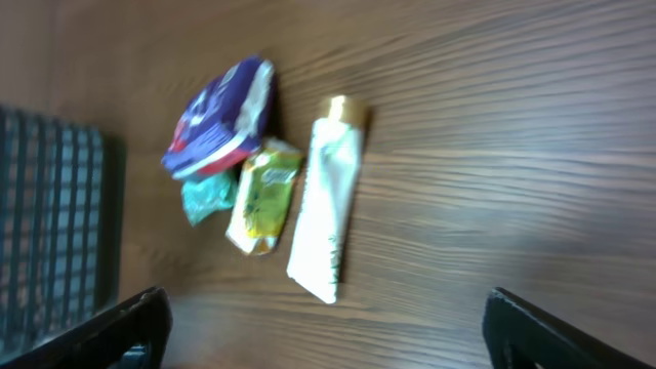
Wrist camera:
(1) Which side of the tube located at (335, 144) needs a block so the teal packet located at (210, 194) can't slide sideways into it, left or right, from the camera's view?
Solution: left
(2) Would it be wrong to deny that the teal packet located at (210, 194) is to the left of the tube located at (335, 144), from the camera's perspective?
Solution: yes
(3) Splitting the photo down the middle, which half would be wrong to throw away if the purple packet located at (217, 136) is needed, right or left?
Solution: left
